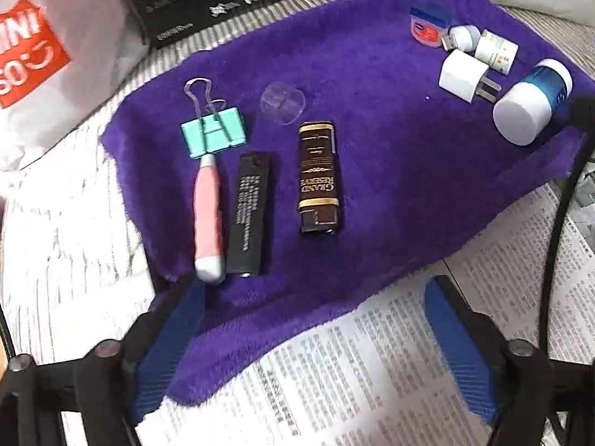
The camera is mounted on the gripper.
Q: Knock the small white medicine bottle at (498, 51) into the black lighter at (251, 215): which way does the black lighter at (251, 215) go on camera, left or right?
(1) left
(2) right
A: 1
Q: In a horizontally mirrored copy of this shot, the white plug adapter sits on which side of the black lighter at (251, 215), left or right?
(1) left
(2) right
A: 1
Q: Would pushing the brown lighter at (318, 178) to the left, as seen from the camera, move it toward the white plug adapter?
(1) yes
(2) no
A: 2
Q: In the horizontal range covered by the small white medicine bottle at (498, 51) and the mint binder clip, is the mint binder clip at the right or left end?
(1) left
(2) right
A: 1
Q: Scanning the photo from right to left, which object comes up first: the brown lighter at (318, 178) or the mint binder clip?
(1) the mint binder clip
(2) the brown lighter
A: 2
